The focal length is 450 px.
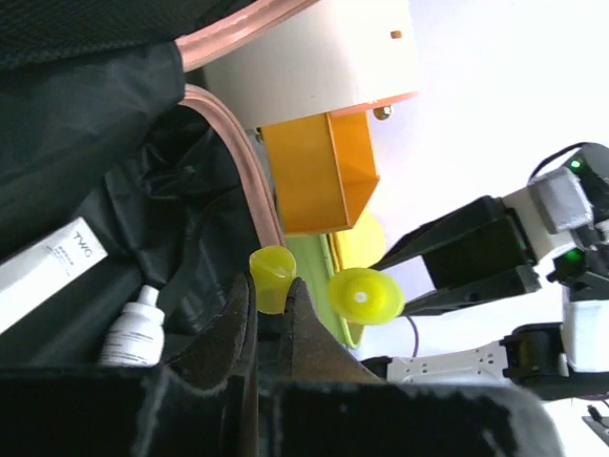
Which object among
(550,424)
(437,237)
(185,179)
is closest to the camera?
(550,424)

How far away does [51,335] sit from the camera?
299 millimetres

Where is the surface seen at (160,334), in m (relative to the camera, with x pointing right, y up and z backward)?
(-0.117, -0.086, -0.365)

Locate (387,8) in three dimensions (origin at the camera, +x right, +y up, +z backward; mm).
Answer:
(79, 209, -432)

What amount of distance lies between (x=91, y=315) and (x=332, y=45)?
0.307m

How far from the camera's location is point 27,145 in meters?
0.195

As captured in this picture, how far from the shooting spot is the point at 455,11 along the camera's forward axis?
759 millimetres

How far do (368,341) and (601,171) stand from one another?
2.761ft

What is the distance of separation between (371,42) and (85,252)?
1.010 ft

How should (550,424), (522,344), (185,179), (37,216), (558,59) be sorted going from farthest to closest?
(558,59)
(522,344)
(185,179)
(37,216)
(550,424)

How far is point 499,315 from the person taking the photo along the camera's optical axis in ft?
3.251

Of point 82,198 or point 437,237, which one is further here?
point 437,237

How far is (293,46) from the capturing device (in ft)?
1.379

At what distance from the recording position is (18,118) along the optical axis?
192 millimetres

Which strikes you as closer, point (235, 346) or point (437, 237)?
point (235, 346)

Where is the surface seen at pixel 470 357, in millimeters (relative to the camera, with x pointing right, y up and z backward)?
(254, -197, -692)

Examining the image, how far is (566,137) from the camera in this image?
0.797 metres

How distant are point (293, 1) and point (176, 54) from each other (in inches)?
3.75

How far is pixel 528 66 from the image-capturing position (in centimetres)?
76.5

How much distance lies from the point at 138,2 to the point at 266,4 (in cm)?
14.3

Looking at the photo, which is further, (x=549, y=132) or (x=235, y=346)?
(x=549, y=132)

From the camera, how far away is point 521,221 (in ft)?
1.171

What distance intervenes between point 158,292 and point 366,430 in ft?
1.230
